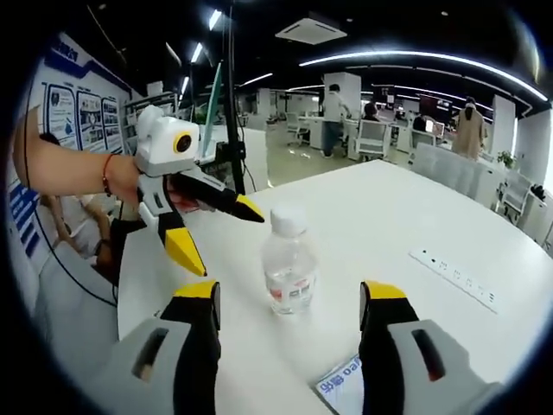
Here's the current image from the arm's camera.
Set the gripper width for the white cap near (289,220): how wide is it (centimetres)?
3.0 cm.
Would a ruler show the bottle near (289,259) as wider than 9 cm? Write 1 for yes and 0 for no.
0
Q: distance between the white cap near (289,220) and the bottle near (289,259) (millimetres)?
40 mm.
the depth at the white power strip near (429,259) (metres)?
0.288 m.
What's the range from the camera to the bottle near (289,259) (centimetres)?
15.9 cm.
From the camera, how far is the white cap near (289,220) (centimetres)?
14.5 cm.
